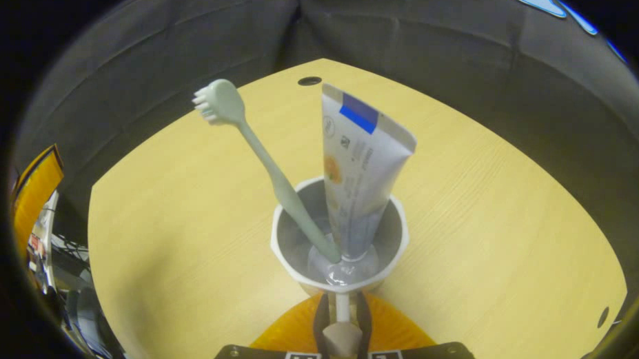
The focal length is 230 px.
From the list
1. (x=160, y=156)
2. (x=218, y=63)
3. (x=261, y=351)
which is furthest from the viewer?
(x=218, y=63)

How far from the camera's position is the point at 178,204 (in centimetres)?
34.5

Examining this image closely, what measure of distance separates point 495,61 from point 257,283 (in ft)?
1.700

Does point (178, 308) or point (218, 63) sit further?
point (218, 63)

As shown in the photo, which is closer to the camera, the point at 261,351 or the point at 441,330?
the point at 261,351

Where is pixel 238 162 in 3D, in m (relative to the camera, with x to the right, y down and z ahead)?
(-0.148, -0.036, 0.386)

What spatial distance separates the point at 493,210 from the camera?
0.243m

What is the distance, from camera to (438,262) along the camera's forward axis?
21.6 centimetres

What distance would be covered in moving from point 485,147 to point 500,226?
18.8 cm

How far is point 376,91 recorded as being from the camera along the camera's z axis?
1.574ft

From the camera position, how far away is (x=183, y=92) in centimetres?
85.7

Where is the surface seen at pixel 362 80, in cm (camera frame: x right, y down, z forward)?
(10.4, -30.0, 52.3)

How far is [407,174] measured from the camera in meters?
0.312

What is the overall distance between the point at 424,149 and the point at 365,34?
368mm

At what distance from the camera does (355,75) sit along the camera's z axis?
54.6 cm

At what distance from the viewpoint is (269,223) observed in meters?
0.292

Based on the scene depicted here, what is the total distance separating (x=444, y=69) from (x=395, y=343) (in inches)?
18.08

